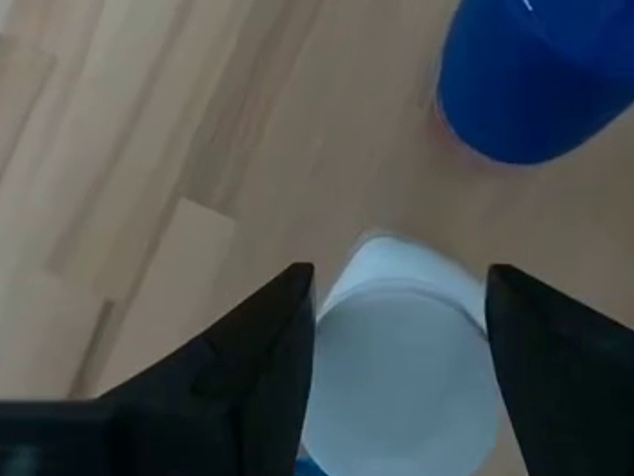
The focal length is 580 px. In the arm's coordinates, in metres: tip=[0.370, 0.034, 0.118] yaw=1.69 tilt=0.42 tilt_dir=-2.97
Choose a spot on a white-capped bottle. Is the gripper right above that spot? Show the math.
White-capped bottle: at (397, 390)
Spot straight below the gripper: (409, 297)
Gap right in the picture ≈ -0.002 m
Gap up in the picture ≈ -0.017 m
Picture right, in the arm's axes = (cos(yaw), sin(yaw)) = (cos(1.69), sin(1.69)) = (-0.119, 0.993)
Picture up, in the arm's axes = (-sin(yaw), cos(yaw)) = (-0.993, -0.119)
Move = gap right × picture right + gap up × picture up = -0.002 × (-0.119, 0.993) + (-0.017) × (-0.993, -0.119) = (0.017, 0.000) m
Goal = tip + move = (0.370, 0.034) + (0.017, 0.000) = (0.387, 0.034) m
Distance to move = √(0.017² + 0.000²) = 0.017 m
Lined up (within 0.02 m)? 0.017 < 0.02, so yes
